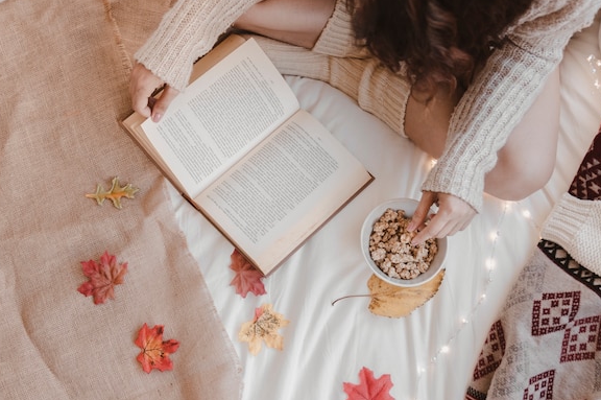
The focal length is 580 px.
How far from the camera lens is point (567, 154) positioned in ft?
3.81

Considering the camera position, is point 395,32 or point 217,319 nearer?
point 395,32

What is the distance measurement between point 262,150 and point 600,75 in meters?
0.72

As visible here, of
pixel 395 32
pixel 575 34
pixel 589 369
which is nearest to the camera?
pixel 395 32

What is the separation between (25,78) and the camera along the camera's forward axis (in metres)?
1.22

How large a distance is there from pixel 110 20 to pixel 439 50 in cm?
82

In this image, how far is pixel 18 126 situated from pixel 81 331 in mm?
442

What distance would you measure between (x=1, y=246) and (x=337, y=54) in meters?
0.76

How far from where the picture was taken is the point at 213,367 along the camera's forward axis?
107 centimetres

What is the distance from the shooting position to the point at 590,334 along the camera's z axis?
1.03 meters

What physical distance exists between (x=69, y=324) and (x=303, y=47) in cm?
71

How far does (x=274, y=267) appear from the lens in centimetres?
108

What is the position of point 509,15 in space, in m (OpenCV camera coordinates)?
(0.27, -0.23, 0.73)

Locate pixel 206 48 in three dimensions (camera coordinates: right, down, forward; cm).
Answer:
(-16, -26, 101)

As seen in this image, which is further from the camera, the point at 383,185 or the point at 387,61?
the point at 383,185

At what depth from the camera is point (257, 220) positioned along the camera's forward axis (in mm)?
1098

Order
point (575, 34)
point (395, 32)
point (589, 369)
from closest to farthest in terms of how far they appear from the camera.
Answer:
point (395, 32) < point (589, 369) < point (575, 34)

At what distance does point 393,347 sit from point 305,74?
0.59 metres

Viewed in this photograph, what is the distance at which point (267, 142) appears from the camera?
1151 mm

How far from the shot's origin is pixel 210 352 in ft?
3.52

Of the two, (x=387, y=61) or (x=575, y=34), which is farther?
(x=575, y=34)

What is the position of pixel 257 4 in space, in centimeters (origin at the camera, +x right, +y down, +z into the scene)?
(-8, -37, 111)

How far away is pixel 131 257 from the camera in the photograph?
1.13 meters
